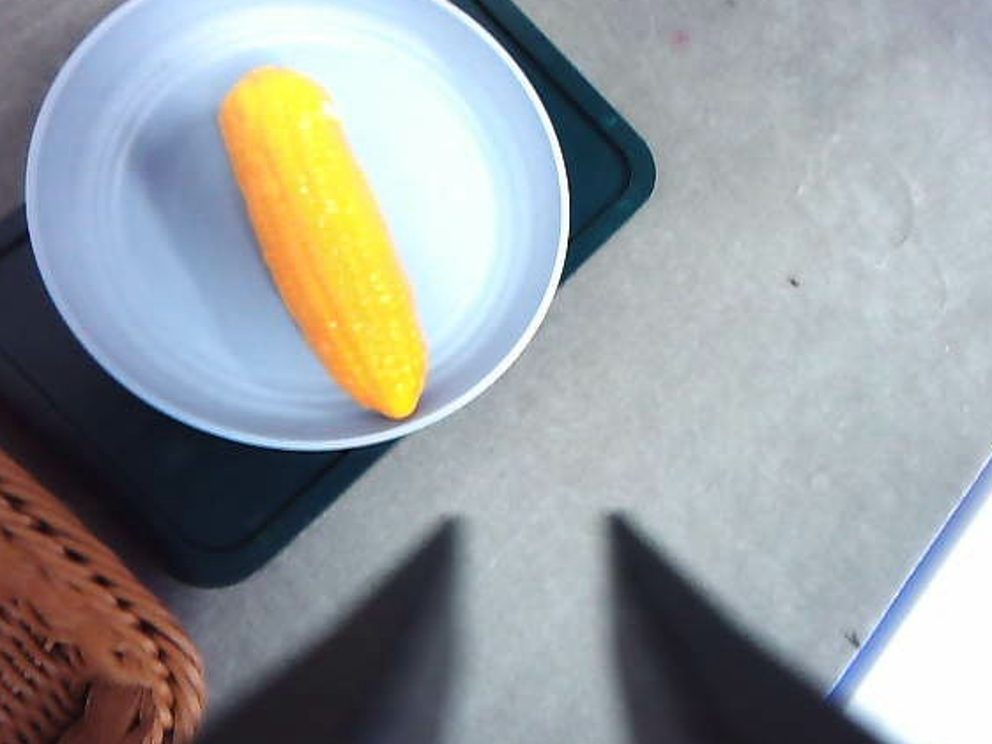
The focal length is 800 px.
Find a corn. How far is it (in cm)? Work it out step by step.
Pixel: (328, 244)
Edges: (256, 69), (395, 417)
Apparent span = √((395 − 256)² + (417 − 69)²) = 375 px
Physical span ≈ 13.8 cm
Distance = focal length × physical span / apparent span = 800 × 13.8 / 375 = 29.4 cm
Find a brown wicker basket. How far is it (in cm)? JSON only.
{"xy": [80, 668], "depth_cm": 26.0}
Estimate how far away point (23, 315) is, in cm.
29.9
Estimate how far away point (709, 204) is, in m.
0.39
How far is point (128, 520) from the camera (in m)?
0.29
